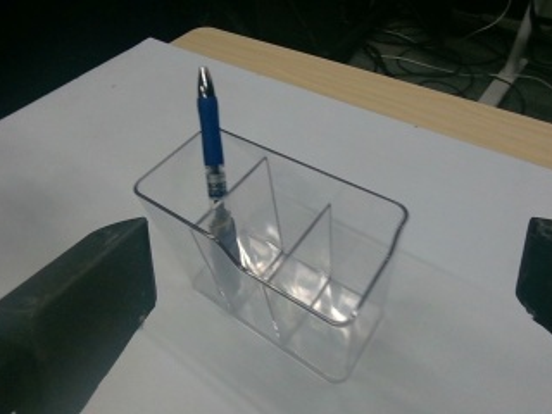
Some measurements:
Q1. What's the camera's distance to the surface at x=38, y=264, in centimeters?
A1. About 30.2 cm from the camera.

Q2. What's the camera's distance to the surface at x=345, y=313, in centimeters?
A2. About 24.4 cm from the camera.

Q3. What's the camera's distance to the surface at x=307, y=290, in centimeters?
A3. About 25.7 cm from the camera.

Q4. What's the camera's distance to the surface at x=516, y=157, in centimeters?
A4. About 33.6 cm from the camera.

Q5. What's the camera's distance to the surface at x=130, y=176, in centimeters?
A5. About 35.6 cm from the camera.

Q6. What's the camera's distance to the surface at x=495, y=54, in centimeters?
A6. About 164.0 cm from the camera.

